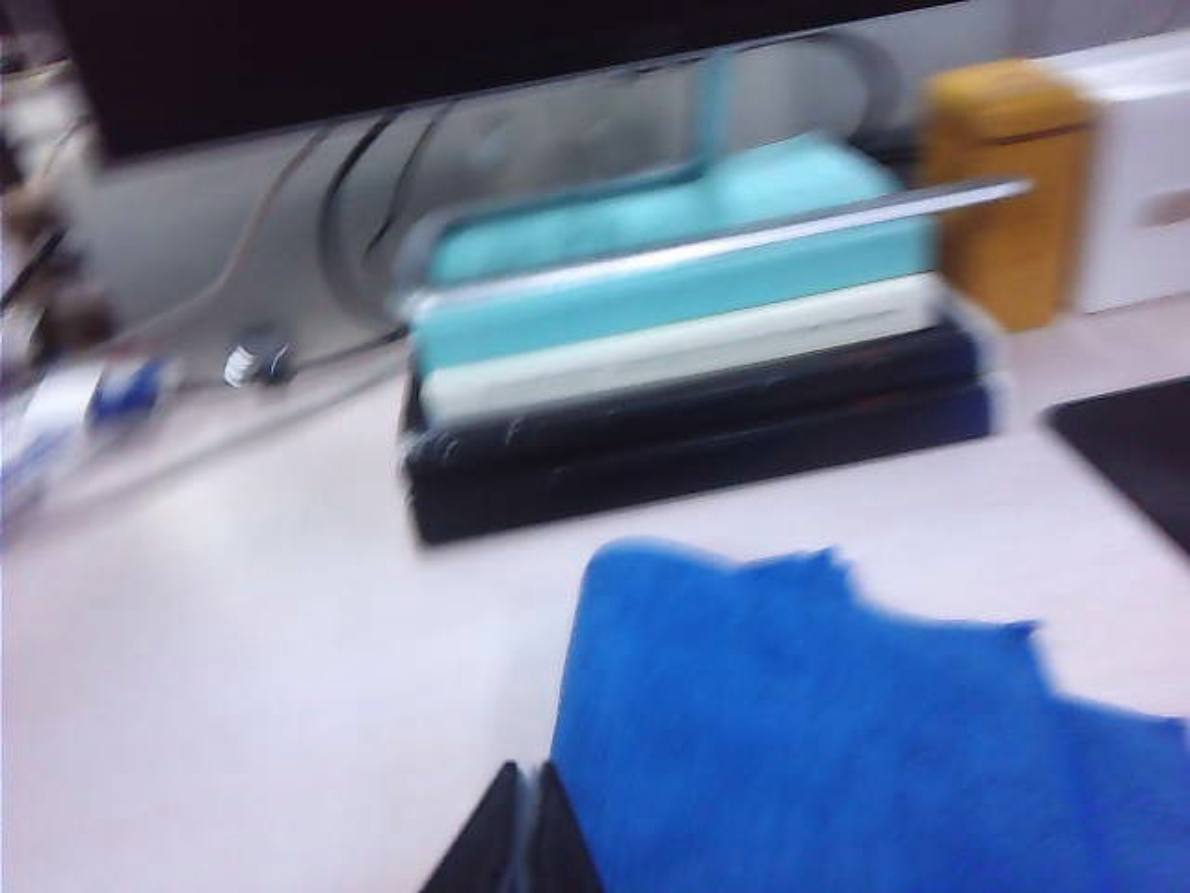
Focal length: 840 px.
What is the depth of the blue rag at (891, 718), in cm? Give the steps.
Real size ≈ 18.3 cm
Endpoints: (558, 718), (1123, 718)
Apparent size = 1123 - 558 = 565 px
Distance from the camera = focal length × real size / apparent size = 840 × 18.3 / 565 = 27.2 cm
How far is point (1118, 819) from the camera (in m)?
0.239
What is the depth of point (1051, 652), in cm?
30.6
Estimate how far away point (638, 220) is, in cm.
47.3
